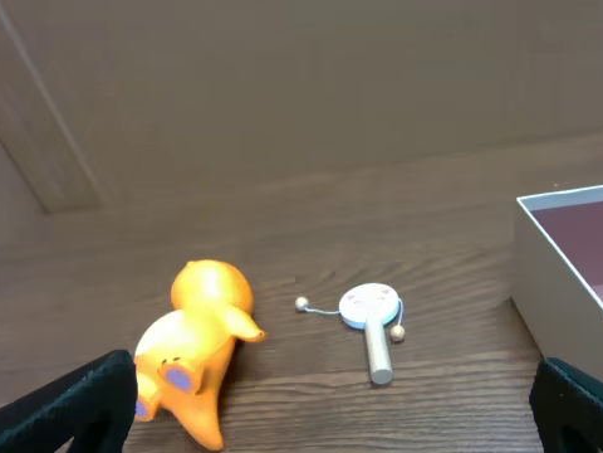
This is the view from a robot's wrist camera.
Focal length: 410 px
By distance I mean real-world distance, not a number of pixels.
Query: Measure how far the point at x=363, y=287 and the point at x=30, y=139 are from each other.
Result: About 0.562 meters.
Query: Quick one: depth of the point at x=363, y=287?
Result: About 0.348 meters.
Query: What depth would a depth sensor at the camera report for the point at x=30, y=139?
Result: About 0.632 meters.
